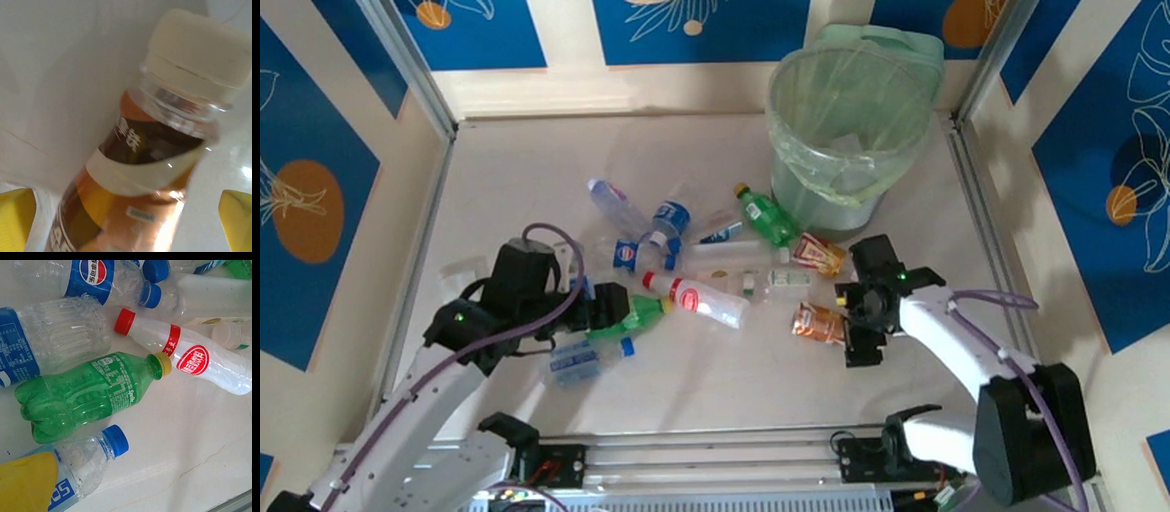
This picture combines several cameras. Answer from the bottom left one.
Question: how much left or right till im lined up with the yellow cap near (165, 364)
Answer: 1.4 cm to the right, approximately.

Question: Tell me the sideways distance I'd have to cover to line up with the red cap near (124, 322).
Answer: My estimate is 3.4 cm to the left.

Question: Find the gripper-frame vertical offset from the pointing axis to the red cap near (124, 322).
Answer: Approximately 3.4 cm up.

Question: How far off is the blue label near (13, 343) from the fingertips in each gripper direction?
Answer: About 10.8 cm to the left, 3.3 cm up and 8.6 cm forward.

